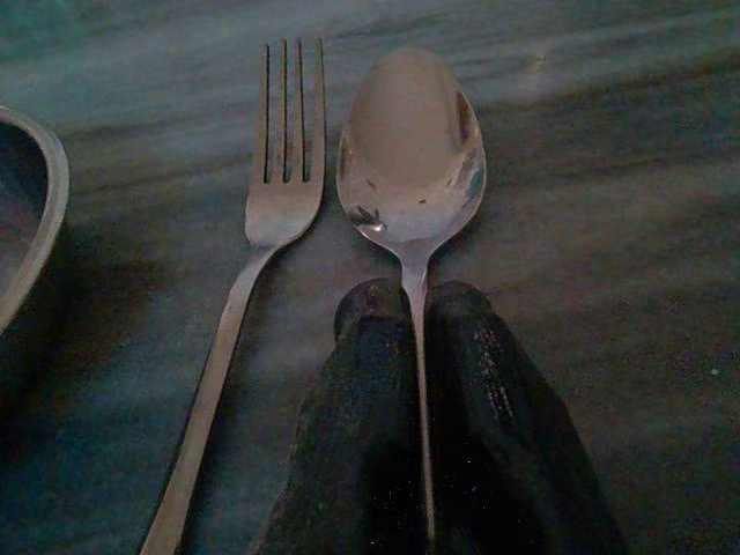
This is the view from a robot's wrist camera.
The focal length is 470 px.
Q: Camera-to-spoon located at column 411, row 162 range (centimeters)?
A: It's roughly 11.9 cm from the lens.
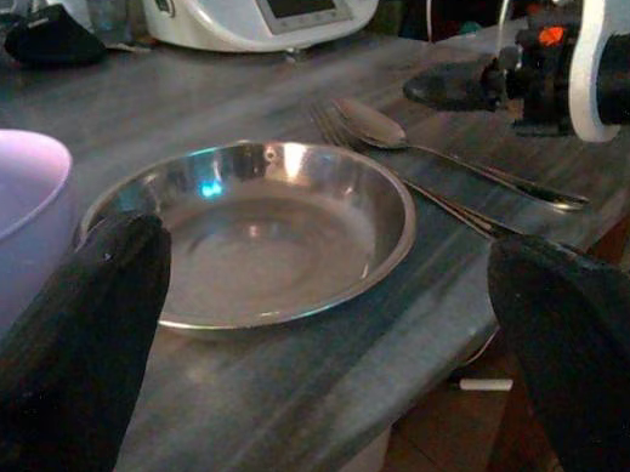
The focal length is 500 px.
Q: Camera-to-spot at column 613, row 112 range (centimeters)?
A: It's roughly 23.8 cm from the lens.
